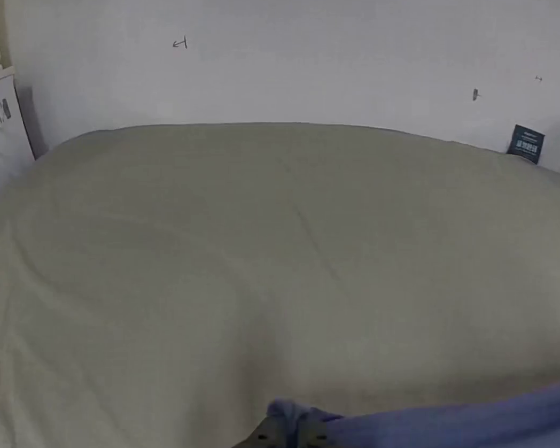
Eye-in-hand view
Is the separation between the spot at [376, 322] and the camera under 400 millimeters? Write 1 for yes and 0 for no.
Answer:
1
Which is further into the scene, the spot at [315, 308] or the spot at [130, 266]?
Answer:
the spot at [130, 266]
How big is the depth gap between the spot at [380, 161] and the spot at [143, 338]?
Answer:
394 millimeters
Can you tell me which is farther away, the spot at [327, 99] or the spot at [305, 134]?
Answer:
the spot at [327, 99]
How far apart are the spot at [143, 338] and the spot at [130, 266] in real space, point to point?
Answer:
113 millimeters
